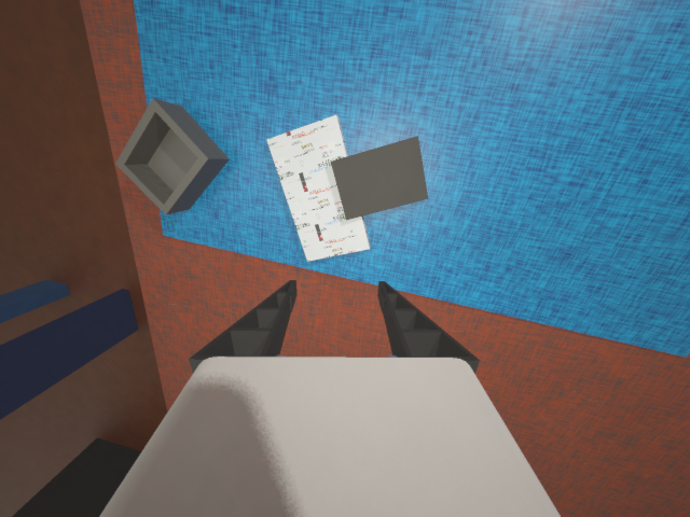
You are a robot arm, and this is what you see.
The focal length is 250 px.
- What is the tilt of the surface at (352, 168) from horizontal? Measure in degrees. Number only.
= 9
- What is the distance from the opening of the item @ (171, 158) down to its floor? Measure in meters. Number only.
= 0.027
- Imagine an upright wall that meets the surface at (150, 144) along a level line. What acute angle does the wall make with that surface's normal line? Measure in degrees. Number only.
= 90
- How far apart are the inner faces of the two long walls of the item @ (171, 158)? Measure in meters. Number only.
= 0.054
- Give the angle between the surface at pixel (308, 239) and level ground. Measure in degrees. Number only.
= 0
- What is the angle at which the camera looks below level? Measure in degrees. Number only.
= 67
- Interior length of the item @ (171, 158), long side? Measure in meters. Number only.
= 0.071
